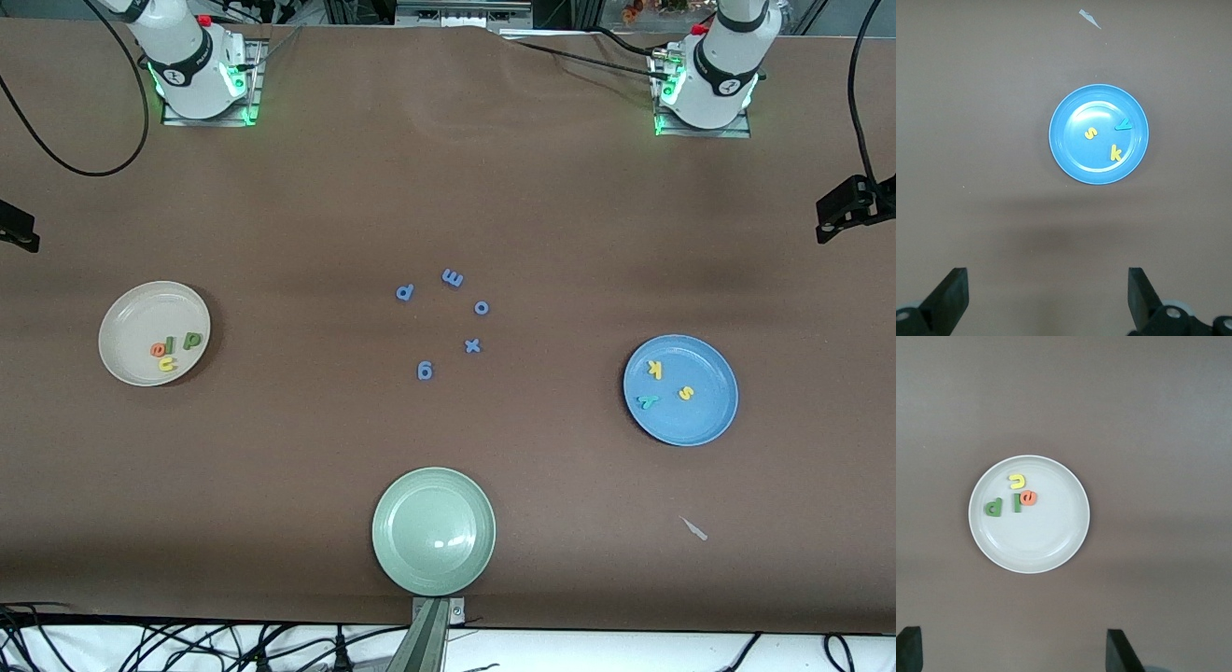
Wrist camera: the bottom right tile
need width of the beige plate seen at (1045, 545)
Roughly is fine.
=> Just about 20 cm.
